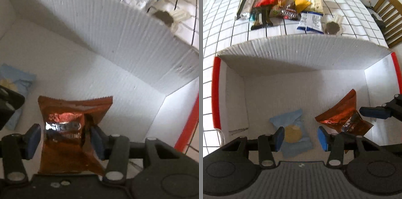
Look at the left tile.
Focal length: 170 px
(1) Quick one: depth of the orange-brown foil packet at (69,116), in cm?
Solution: approx. 14.0 cm
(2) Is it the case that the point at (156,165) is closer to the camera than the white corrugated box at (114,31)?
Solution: yes
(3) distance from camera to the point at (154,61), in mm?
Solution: approx. 171 mm
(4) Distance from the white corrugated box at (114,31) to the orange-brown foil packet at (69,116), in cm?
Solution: approx. 10.0 cm
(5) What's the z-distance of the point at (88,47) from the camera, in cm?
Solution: approx. 22.6 cm
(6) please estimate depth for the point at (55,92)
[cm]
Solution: approx. 21.6 cm
